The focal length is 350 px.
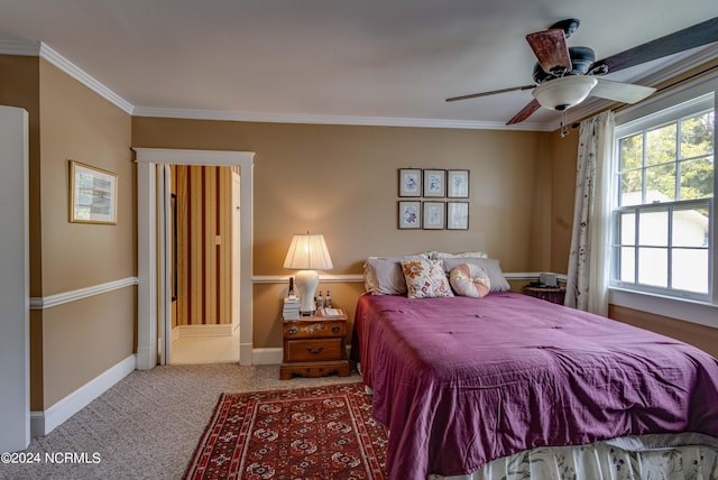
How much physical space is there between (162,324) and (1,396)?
4.62ft

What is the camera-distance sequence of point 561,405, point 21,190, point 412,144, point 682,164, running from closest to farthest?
1. point 561,405
2. point 21,190
3. point 682,164
4. point 412,144

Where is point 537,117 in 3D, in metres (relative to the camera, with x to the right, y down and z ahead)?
(1.79, -1.23, 3.51)

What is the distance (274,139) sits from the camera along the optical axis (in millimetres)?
3443

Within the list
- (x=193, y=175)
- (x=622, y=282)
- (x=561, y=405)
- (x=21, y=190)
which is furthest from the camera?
(x=193, y=175)

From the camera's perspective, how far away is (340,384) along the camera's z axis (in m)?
2.95

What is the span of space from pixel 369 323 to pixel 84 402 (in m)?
2.14

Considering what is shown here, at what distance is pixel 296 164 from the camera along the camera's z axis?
3.47 metres

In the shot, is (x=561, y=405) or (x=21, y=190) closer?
(x=561, y=405)

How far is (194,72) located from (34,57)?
91cm

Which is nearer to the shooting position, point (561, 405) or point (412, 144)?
point (561, 405)

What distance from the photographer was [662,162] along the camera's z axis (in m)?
2.62

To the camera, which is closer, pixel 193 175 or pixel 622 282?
pixel 622 282

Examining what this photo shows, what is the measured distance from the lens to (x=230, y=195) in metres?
4.54

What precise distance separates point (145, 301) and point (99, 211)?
3.17ft

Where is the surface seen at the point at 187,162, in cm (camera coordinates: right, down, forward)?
(-163, -74, 334)

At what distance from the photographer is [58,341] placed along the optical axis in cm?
232

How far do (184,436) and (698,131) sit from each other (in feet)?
12.8

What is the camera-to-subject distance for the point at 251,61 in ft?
7.79

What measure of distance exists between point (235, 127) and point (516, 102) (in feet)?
8.60

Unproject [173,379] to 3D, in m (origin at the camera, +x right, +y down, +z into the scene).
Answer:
(-1.61, 1.21, 3.04)

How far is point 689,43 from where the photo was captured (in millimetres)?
1497

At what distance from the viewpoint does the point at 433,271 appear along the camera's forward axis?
10.0 ft
